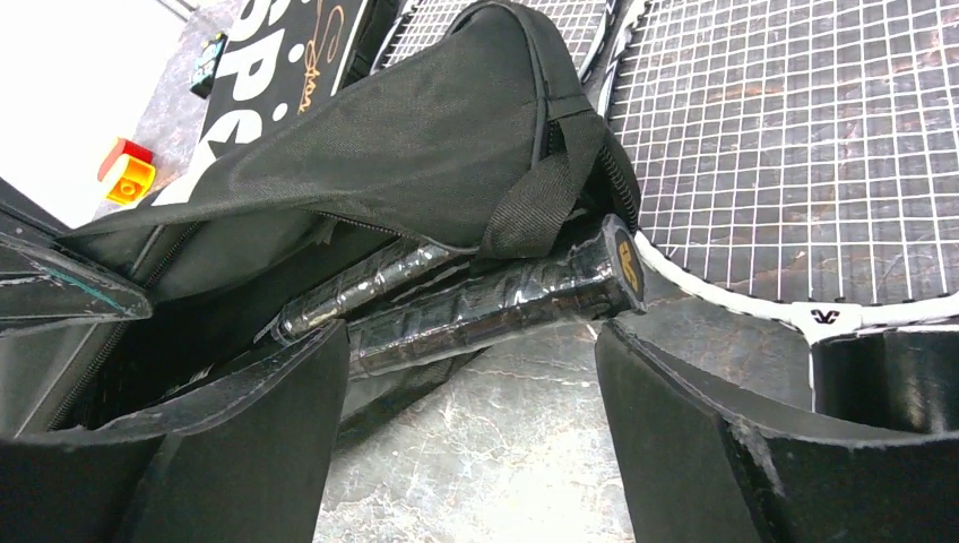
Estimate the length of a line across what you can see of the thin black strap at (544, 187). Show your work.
True span: about 4.7 cm
Opposite edges: (507, 258), (585, 112)
Span in pixels = sqrt((585 - 507)^2 + (258 - 112)^2) = 166 px
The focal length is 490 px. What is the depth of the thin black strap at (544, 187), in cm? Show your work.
Distance from the camera = focal length * true span / span in pixels = 490 * 4.7 / 166 = 13.9 cm
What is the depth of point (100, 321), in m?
0.203
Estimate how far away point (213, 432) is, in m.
0.072
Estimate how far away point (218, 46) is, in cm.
55.5
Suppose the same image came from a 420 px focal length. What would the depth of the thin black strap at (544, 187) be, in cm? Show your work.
Distance from the camera = focal length * true span / span in pixels = 420 * 4.7 / 166 = 11.9 cm
